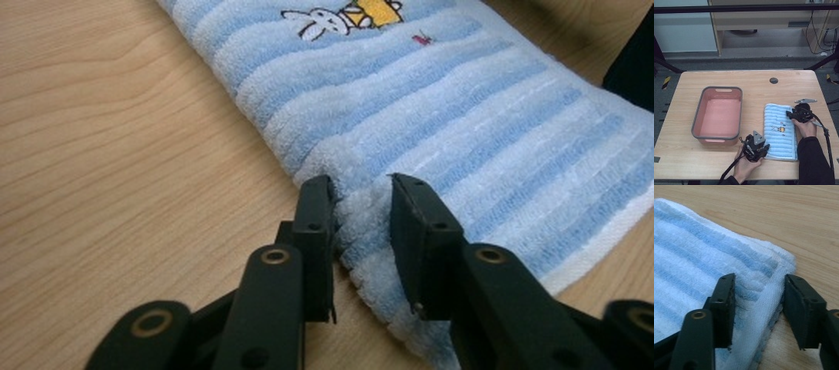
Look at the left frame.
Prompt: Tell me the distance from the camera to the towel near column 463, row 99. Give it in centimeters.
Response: 12.4 centimetres

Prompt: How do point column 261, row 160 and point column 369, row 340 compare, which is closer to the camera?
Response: point column 369, row 340

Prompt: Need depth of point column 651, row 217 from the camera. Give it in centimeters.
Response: 12.7 centimetres

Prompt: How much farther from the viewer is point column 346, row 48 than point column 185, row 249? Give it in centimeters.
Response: 2.2 centimetres

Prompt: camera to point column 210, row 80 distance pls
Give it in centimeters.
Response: 14.0 centimetres

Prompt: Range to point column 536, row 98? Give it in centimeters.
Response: 13.1 centimetres

